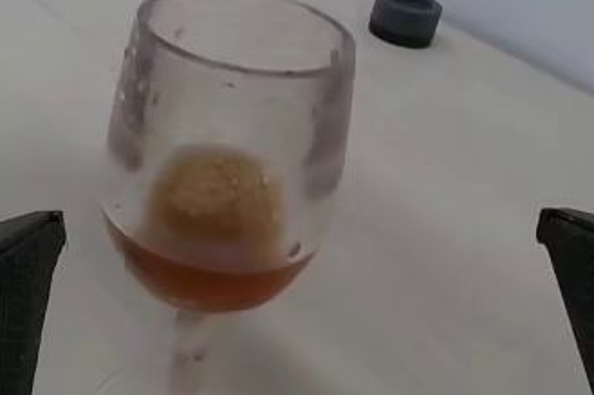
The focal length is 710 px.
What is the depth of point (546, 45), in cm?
68.4
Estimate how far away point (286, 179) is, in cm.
18.1
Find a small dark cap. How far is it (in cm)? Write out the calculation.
Position in the image: (403, 15)
Edge pixels: (372, 7), (435, 29)
Size in pixels = √((435 - 372)² + (29 - 7)²) = 67 px
Physical size ≈ 6.1 cm
Depth = focal length · physical size / size in pixels = 710 · 6.1 / 67 = 64.6 cm
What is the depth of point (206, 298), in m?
0.199
